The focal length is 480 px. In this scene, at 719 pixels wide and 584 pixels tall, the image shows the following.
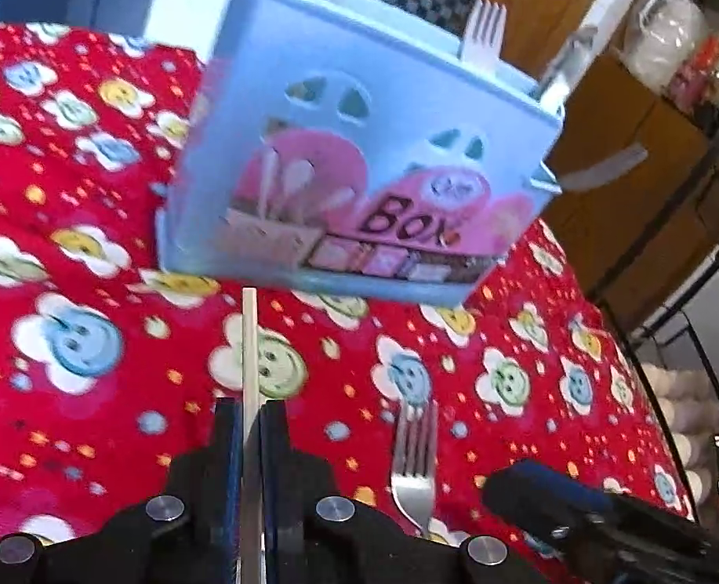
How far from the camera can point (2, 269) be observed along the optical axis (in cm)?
15.8

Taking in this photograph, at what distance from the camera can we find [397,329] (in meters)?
0.240

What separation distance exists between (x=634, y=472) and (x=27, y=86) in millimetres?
484

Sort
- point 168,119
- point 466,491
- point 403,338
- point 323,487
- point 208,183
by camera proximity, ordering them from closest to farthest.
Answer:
point 323,487
point 208,183
point 466,491
point 403,338
point 168,119

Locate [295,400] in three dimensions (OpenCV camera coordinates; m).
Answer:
(-0.024, 0.043, 0.188)

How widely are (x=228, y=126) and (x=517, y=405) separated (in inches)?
8.18

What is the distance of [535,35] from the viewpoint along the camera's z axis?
4.025 ft

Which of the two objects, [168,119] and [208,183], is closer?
[208,183]

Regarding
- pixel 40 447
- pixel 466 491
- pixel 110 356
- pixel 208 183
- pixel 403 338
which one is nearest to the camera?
pixel 40 447

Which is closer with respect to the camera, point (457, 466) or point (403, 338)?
point (457, 466)

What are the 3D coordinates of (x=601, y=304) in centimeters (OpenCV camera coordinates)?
(29.1, 1.5, 52.6)

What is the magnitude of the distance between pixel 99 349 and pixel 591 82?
1379 mm

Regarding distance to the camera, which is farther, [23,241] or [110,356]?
[23,241]

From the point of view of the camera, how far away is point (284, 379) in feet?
0.619

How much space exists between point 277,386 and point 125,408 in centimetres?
6.0

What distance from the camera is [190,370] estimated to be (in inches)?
6.68

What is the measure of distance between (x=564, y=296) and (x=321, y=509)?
37.4 centimetres

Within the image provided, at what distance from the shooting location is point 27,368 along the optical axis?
0.442 feet

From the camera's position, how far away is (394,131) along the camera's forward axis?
17.6 centimetres

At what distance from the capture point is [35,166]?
8.08 inches

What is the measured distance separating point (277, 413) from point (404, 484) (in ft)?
0.340

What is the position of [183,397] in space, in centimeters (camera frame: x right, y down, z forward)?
(-6.3, 3.9, 16.5)

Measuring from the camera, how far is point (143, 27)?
1.184m
